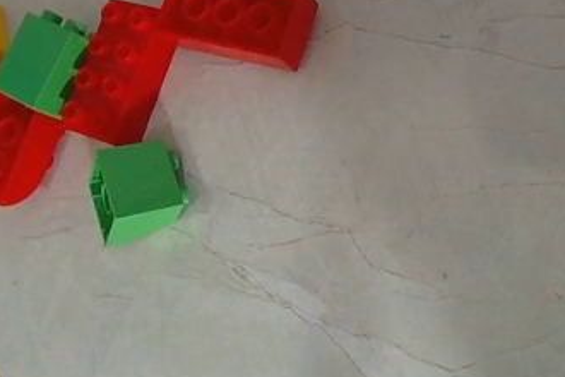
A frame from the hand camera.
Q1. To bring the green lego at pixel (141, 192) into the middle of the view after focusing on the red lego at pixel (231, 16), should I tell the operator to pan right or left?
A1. left

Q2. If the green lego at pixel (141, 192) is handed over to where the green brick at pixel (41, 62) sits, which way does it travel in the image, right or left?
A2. left

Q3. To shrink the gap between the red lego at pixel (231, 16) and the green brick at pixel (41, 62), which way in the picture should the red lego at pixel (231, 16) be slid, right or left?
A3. left

